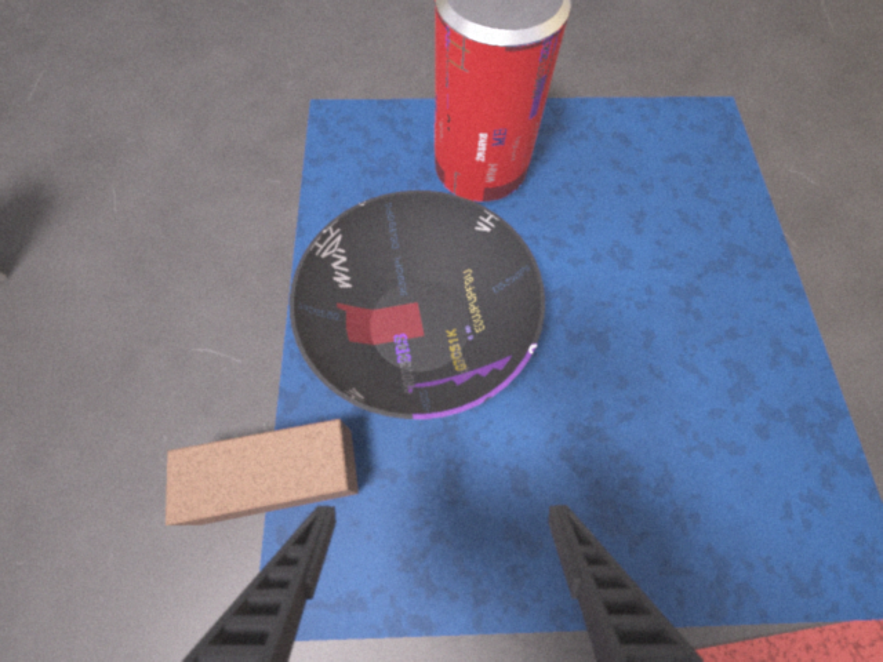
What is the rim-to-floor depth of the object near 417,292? 1.6 inches
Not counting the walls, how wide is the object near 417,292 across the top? 5.1 inches
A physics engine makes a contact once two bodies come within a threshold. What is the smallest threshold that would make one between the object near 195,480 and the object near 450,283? 0.5 inches
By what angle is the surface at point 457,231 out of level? 51 deg
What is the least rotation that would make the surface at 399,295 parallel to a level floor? 0 deg
